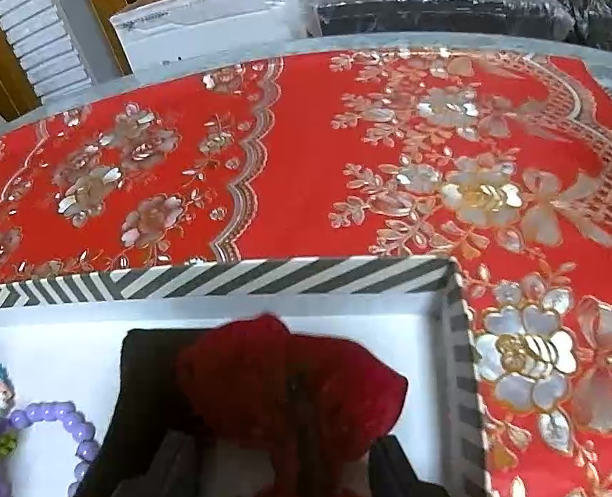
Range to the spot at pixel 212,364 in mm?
144 mm
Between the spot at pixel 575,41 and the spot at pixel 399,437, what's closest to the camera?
the spot at pixel 399,437
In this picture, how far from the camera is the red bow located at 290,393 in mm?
136 mm
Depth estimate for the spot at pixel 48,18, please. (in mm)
828 mm
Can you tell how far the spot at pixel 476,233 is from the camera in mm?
215 mm
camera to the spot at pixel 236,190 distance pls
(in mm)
271 mm
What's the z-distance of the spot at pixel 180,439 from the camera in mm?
104 mm
